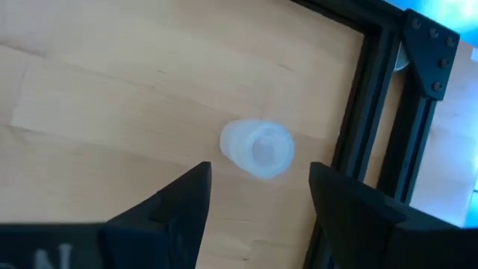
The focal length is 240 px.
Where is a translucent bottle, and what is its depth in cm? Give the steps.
Pixel: (256, 140)
Edge pixels: (245, 169), (269, 121)
Size in the image = sqrt((269 - 245)^2 + (169 - 121)^2) = 54 px
Real size: about 3.0 cm
Depth = focal length * real size / size in the image = 240 * 3.0 / 54 = 13.3 cm
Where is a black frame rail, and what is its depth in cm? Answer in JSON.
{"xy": [389, 25], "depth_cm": 20.1}
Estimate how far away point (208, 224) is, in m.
0.190
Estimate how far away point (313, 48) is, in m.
0.204
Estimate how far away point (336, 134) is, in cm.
21.4
